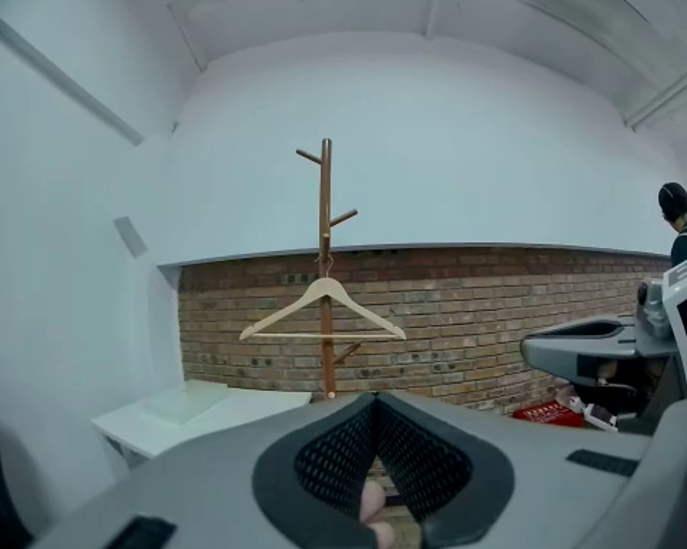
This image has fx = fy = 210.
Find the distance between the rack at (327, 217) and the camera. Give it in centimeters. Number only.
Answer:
61.0
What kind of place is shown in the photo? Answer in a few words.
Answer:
An indoor room with white walls
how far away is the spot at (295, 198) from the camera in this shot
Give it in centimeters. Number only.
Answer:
95.4
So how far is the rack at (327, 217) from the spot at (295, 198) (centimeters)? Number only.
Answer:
42.4
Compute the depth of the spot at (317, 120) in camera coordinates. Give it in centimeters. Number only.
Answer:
100.9
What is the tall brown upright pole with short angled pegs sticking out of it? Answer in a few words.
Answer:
A wooden coat stand
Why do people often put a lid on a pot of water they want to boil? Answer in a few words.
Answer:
To heat it faster
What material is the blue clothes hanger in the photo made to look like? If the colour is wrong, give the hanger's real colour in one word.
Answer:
Beige
